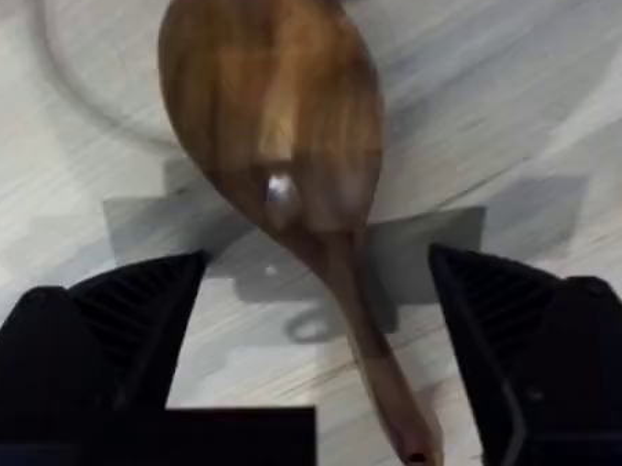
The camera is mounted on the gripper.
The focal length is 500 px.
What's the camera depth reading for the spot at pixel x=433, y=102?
182 mm
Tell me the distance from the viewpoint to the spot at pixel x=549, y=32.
172 mm
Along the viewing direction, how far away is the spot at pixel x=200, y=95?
148 mm
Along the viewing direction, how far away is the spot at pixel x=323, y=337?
232 mm
